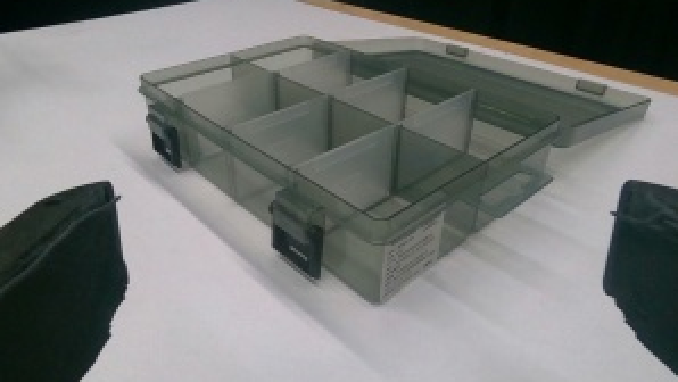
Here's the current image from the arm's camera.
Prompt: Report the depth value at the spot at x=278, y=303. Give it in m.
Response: Depth: 0.194 m.

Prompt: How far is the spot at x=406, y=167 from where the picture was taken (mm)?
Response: It's about 239 mm away.

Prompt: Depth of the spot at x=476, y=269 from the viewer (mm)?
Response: That's 214 mm.

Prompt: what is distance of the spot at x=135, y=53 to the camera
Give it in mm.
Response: Approximately 448 mm.

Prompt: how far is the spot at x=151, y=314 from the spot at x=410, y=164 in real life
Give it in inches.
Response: ~5.1 in

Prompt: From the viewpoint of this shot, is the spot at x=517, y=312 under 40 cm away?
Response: Yes

